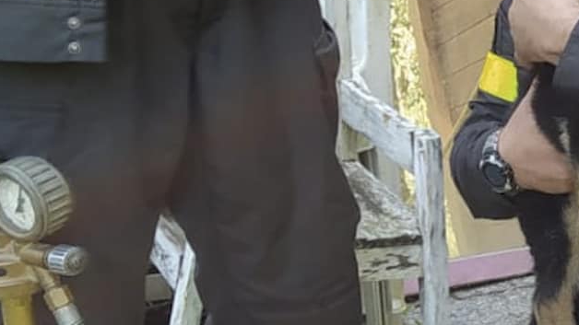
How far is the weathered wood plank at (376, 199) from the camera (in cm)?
280.3
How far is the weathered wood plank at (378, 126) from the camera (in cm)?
290.4
